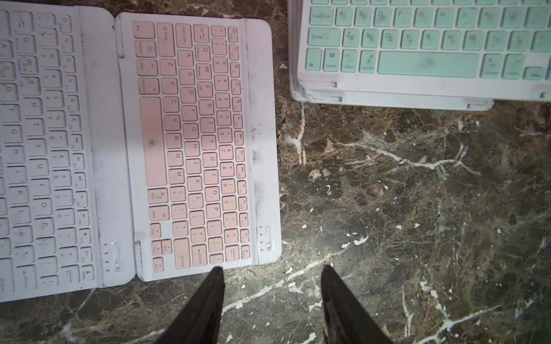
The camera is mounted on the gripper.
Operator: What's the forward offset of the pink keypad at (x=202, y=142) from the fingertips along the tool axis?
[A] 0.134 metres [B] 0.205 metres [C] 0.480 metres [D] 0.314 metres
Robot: A
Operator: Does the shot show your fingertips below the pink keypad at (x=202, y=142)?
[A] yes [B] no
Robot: A
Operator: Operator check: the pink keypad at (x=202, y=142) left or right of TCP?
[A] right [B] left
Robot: B
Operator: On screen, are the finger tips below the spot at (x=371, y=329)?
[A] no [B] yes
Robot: A
